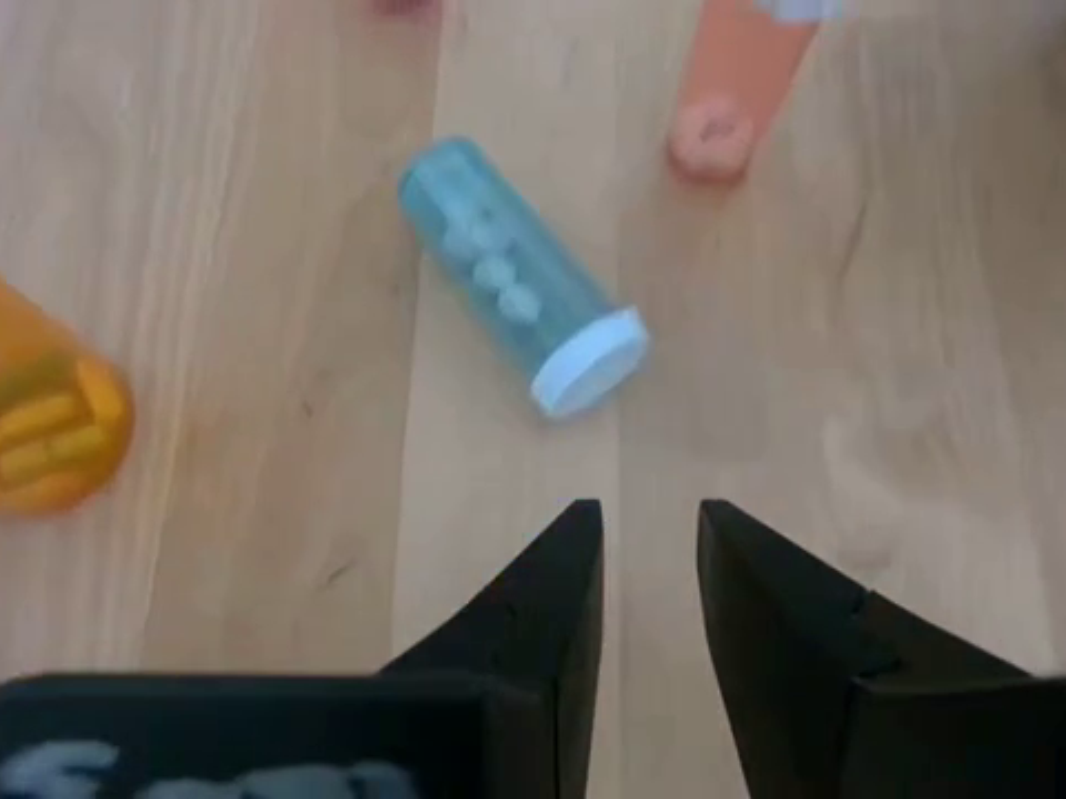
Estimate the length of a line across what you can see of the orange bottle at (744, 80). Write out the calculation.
Physical size: about 2.3 cm
Edges: (692, 51), (783, 101)
Apparent size = sqrt((783 - 692)^2 + (101 - 51)^2) = 104 px
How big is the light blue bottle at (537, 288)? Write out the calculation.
Physical size: about 6.5 cm
Edges: (436, 145), (609, 390)
Apparent size = sqrt((609 - 436)^2 + (390 - 145)^2) = 300 px
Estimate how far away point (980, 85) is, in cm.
20.0
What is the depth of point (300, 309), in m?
0.162
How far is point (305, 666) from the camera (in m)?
0.139
